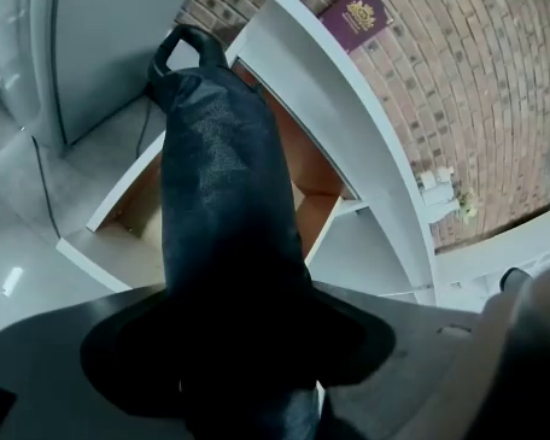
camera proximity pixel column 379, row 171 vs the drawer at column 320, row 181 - Pixel column 379, row 171.
